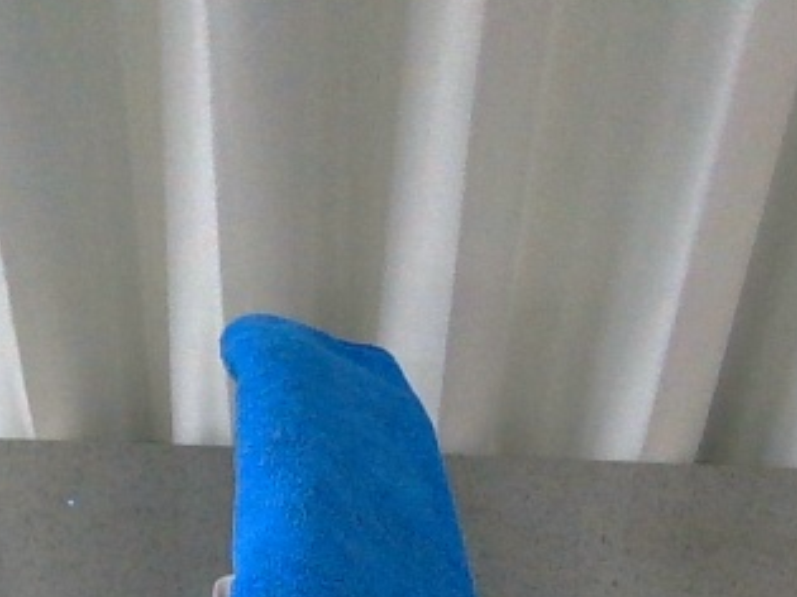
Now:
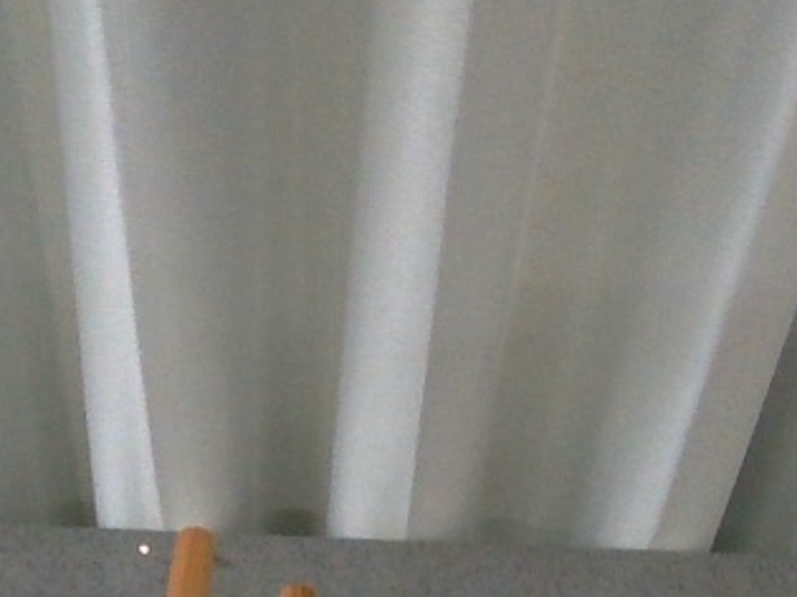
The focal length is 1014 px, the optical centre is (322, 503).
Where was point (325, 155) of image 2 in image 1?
[370, 125]
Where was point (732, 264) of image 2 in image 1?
[696, 206]
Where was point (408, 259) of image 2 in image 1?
[437, 205]
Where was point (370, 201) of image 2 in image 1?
[407, 159]
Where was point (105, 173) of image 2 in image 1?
[198, 136]
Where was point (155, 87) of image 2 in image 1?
[241, 67]
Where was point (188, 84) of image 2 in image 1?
[266, 66]
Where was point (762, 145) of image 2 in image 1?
[715, 108]
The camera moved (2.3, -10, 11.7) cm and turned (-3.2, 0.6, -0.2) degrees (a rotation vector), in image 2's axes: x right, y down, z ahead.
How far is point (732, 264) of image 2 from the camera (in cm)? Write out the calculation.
Match in image 1: (696, 206)
Lens distortion: small
Without the rotation = (696, 206) rotated by (3.2, -0.6, 0.2) degrees = (692, 146)
Disparity in y = 146 − 264 = -118 px
Pixels from centre = 146 − 503 = -357 px
Depth = (focal length × move down − pixels from centre × move ahead) ÷ disparity = (1014 × (-10) − (-357) × 11.7) ÷ (-118) = (-10140 − (-4176.9)) ÷ (-118) = -5963.1 ÷ (-118) = 50.5 cm
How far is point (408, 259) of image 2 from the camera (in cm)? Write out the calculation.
Match in image 1: (437, 205)
Lens distortion: small
Without the rotation = (437, 205) rotated by (3.2, -0.6, 0.2) degrees = (429, 143)
Disparity in y = 143 − 259 = -116 px
Pixels from centre = 143 − 503 = -360 px
Depth = (focal length × move down − pixels from centre × move ahead) ÷ disparity = (1014 × (-10) − (-360) × 11.7) ÷ (-116) = (-10140 − (-4212)) ÷ (-116) = -5928 ÷ (-116) = 51.1 cm
